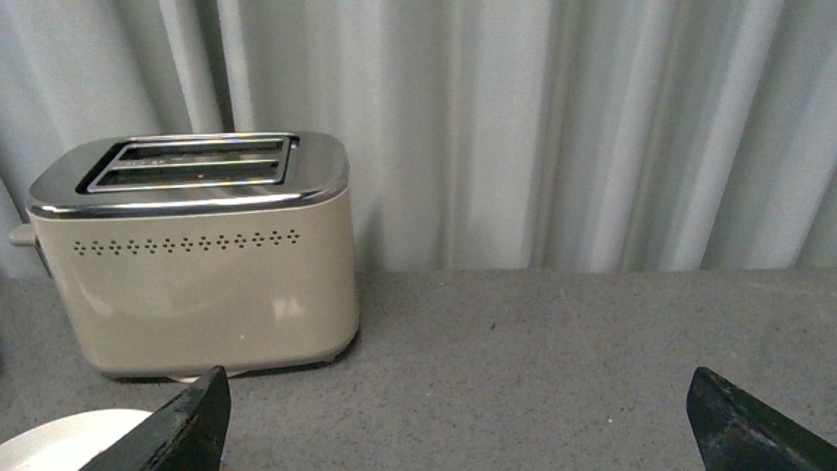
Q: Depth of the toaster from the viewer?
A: 43.1 cm.
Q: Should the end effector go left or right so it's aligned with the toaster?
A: Left.
